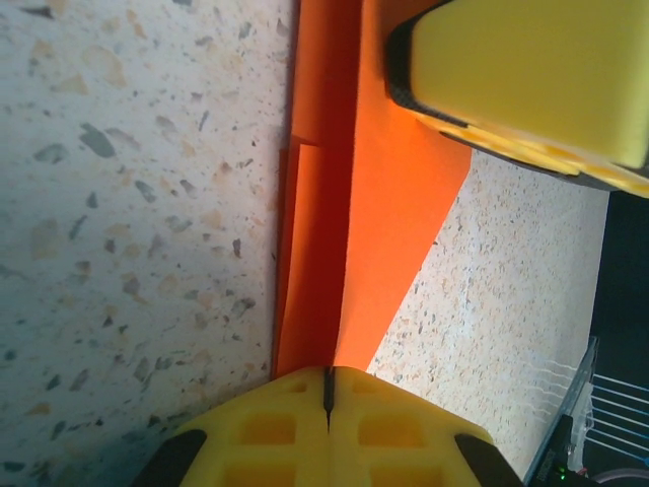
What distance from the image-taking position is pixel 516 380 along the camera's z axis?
254mm

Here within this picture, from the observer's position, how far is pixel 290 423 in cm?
7.0

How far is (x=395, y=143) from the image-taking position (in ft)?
0.332

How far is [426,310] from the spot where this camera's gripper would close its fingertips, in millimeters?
60

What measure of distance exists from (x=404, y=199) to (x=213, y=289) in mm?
62

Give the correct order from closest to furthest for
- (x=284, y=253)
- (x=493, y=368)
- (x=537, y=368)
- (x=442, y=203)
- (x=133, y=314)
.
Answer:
1. (x=133, y=314)
2. (x=284, y=253)
3. (x=442, y=203)
4. (x=493, y=368)
5. (x=537, y=368)

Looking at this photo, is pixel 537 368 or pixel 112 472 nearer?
pixel 112 472

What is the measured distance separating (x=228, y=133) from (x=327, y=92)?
0.97 inches

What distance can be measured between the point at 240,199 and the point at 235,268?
0.52 inches

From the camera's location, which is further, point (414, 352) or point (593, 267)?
point (593, 267)

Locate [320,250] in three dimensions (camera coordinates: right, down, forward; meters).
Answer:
(-0.001, 0.002, 0.088)

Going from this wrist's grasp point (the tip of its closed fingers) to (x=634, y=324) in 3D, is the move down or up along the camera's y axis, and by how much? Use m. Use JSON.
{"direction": "down", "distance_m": 0.083}

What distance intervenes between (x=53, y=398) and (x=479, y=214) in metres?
0.155

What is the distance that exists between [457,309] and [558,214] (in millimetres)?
171

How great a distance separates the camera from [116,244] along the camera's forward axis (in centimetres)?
5.8

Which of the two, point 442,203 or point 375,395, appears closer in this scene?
point 375,395

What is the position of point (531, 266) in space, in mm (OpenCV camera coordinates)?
(129, 15, 244)

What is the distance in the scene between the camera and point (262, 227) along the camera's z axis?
0.258ft

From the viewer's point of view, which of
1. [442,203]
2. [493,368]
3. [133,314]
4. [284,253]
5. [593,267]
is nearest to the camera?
[133,314]

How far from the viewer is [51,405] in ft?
0.179

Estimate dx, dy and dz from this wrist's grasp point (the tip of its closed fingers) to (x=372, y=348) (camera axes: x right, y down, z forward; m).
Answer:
(0.013, -0.003, 0.022)

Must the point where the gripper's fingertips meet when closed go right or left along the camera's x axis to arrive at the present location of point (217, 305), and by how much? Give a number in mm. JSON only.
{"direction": "left", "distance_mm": 21}

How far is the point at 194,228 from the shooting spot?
68 millimetres

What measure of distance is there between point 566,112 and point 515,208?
0.153 metres

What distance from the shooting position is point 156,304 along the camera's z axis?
0.064 metres

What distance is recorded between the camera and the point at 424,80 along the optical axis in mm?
73

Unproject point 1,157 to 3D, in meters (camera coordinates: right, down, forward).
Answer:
(-0.039, -0.010, 0.047)
